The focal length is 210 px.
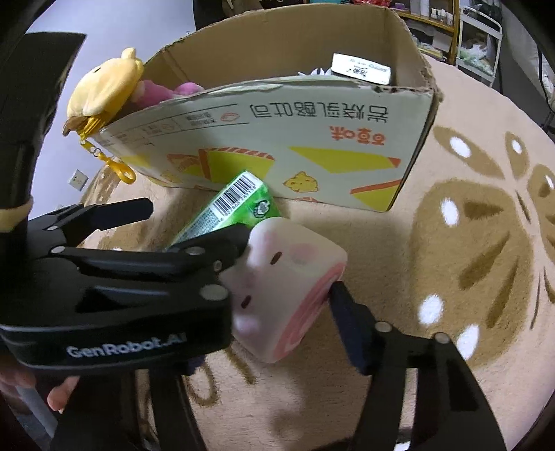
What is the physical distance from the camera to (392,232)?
139mm

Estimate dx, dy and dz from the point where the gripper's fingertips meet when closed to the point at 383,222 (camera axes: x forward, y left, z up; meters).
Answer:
(0.014, -0.077, 0.042)

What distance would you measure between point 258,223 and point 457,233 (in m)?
0.15

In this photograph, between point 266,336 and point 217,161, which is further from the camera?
point 217,161

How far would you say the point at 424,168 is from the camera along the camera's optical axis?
14.6 cm

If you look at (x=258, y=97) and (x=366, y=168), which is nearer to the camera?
(x=258, y=97)

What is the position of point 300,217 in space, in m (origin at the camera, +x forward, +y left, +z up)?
(0.163, -0.018, 0.010)

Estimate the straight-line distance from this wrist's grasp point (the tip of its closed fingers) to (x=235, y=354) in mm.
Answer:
63

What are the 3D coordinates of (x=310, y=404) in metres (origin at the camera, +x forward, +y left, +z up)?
(0.109, -0.023, -0.119)

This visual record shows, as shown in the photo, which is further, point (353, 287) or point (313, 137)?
point (353, 287)

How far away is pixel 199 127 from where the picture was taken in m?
0.10

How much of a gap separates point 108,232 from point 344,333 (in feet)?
0.95

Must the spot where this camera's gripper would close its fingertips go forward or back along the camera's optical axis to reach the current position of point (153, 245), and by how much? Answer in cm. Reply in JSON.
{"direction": "forward", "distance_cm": 6.2}

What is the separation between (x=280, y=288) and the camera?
94mm

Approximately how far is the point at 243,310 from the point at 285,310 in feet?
0.07

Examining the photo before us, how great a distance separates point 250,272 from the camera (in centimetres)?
10.2

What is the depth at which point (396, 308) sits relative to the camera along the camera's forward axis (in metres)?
0.12

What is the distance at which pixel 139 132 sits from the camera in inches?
4.25

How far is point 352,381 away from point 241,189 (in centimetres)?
14.3

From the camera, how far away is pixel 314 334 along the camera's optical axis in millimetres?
129

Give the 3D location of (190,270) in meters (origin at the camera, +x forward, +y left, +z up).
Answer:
(0.070, 0.030, -0.014)

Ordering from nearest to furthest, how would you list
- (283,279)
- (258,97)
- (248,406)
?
(258,97) → (283,279) → (248,406)

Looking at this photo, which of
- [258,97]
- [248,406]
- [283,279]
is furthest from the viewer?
[248,406]

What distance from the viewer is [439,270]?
11.9cm

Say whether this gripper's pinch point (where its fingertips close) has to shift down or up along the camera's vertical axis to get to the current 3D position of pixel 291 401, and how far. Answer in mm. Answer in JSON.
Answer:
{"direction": "down", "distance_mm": 81}

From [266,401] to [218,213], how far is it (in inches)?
5.25

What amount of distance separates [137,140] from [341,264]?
0.518 feet
